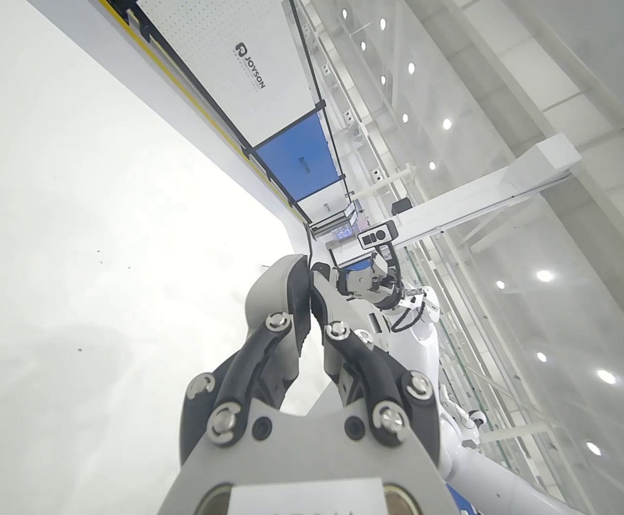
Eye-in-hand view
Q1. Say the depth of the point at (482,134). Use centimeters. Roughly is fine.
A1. about 370 centimeters

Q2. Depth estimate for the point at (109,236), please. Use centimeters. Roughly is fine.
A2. about 22 centimeters

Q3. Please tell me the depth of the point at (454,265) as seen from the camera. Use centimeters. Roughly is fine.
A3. about 523 centimeters

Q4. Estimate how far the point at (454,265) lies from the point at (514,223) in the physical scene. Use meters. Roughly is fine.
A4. about 1.53 meters

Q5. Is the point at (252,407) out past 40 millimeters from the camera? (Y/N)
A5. Y

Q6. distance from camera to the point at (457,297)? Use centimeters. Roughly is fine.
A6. about 527 centimeters

